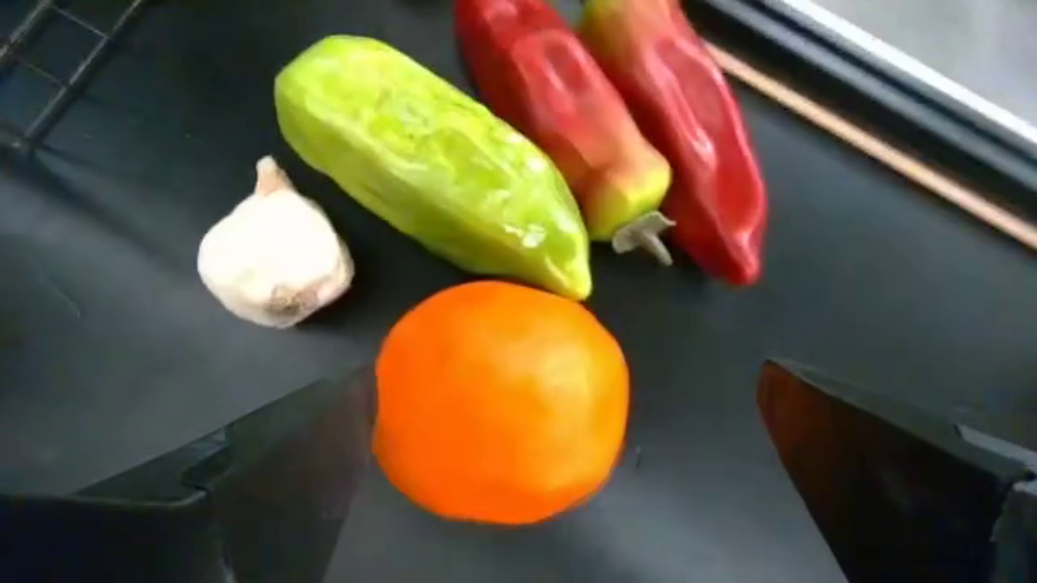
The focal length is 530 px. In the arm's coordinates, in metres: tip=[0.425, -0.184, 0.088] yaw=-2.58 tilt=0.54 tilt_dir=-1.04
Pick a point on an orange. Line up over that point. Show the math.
Orange: at (504, 402)
Where the gripper would land: (567, 383)
Error right in the picture ~ -0.016 m
Error up in the picture ~ -0.004 m
Picture right, in the arm's axes = (cos(yaw), sin(yaw)) = (cos(-2.58), sin(-2.58)) = (-0.846, -0.533)
Picture up, in the arm's axes = (-sin(yaw), cos(yaw)) = (0.533, -0.846)
Move = error right * picture right + error up * picture up = -0.016 * (-0.846, -0.533) + (-0.004) * (0.533, -0.846) = (0.011, 0.012) m
New position = tip + move = (0.425, -0.184) + (0.011, 0.012) = (0.436, -0.172) m
Distance to move = sqrt(0.011**2 + 0.012**2) = 0.016 m
Lined up to begin with (within 0.02 m)? 0.016 < 0.02, so yes
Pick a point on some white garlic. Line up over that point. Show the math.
White garlic: at (277, 256)
Where the gripper would land: (567, 383)
Error right in the picture ~ -0.089 m
Error up in the picture ~ 0.039 m
Picture right, in the arm's axes = (cos(yaw), sin(yaw)) = (cos(-2.58), sin(-2.58)) = (-0.846, -0.533)
Picture up, in the arm's axes = (-sin(yaw), cos(yaw)) = (0.533, -0.846)
Move = error right * picture right + error up * picture up = -0.089 * (-0.846, -0.533) + 0.039 * (0.533, -0.846) = (0.096, 0.014) m
New position = tip + move = (0.425, -0.184) + (0.096, 0.014) = (0.521, -0.170) m
Distance to move = sqrt(0.096**2 + 0.014**2) = 0.097 m
Lined up to begin with (within 0.02 m)? 0.097 >= 0.02, so no
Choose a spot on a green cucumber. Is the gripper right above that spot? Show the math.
Green cucumber: at (431, 162)
Where the gripper would land: (567, 383)
Error right in the picture ~ -0.040 m
Error up in the picture ~ 0.068 m
Picture right, in the arm's axes = (cos(yaw), sin(yaw)) = (cos(-2.58), sin(-2.58)) = (-0.846, -0.533)
Picture up, in the arm's axes = (-sin(yaw), cos(yaw)) = (0.533, -0.846)
Move = error right * picture right + error up * picture up = -0.040 * (-0.846, -0.533) + 0.068 * (0.533, -0.846) = (0.070, -0.036) m
New position = tip + move = (0.425, -0.184) + (0.070, -0.036) = (0.495, -0.220) m
Distance to move = sqrt(0.070**2 + (-0.036)**2) = 0.079 m
Lined up (within 0.02 m)? 0.079 >= 0.02, so no
